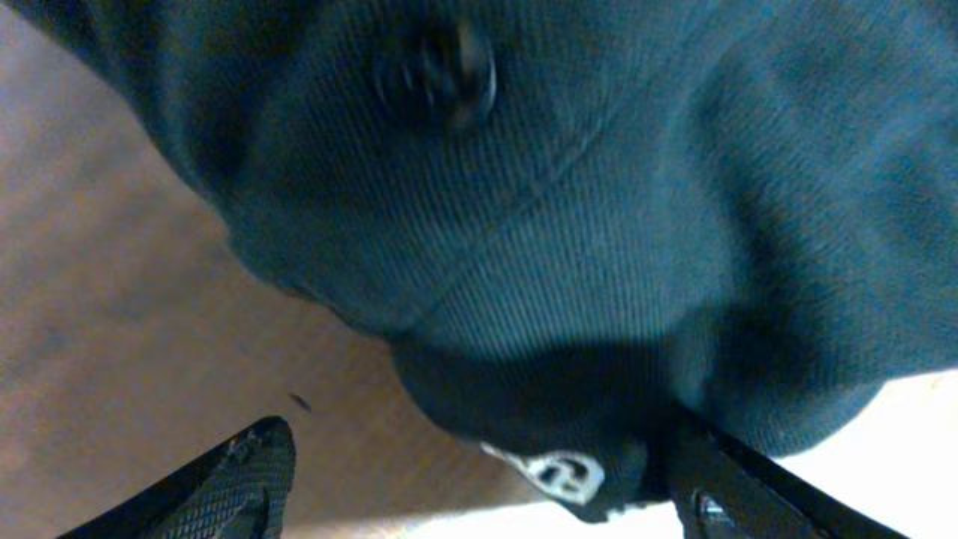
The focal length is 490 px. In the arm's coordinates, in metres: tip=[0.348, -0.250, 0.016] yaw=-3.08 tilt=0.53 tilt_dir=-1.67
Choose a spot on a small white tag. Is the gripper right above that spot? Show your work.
Small white tag: at (563, 472)
Going straight down, the gripper lands at: (477, 442)
Error right in the picture ≈ 0.014 m
Error up in the picture ≈ -0.002 m
Picture right, in the arm's axes = (cos(yaw), sin(yaw)) = (cos(-3.08), sin(-3.08)) = (-0.998, -0.062)
Picture up, in the arm's axes = (-sin(yaw), cos(yaw)) = (0.062, -0.998)
Move = error right × picture right + error up × picture up = 0.014 × (-0.998, -0.062) + (-0.002) × (0.062, -0.998) = (-0.014, 0.001) m
Goal = tip + move = (0.348, -0.250) + (-0.014, 0.001) = (0.334, -0.249) m
Length of the move = √((-0.014)² + 0.001²) = 0.014 m
Lined up (within 0.02 m)? 0.014 < 0.02, so yes
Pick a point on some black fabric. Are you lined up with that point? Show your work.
Black fabric: at (666, 246)
Going straight down, the gripper lands at: (477, 442)
Error right in the picture ≈ 0.024 m
Error up in the picture ≈ 0.036 m
Picture right, in the arm's axes = (cos(yaw), sin(yaw)) = (cos(-3.08), sin(-3.08)) = (-0.998, -0.062)
Picture up, in the arm's axes = (-sin(yaw), cos(yaw)) = (0.062, -0.998)
Move = error right × picture right + error up × picture up = 0.024 × (-0.998, -0.062) + 0.036 × (0.062, -0.998) = (-0.022, -0.037) m
Goal = tip + move = (0.348, -0.250) + (-0.022, -0.037) = (0.326, -0.287) m
Length of the move = √((-0.022)² + (-0.037)²) = 0.043 m
Lined up (within 0.02 m)? 0.043 ≥ 0.02, so no
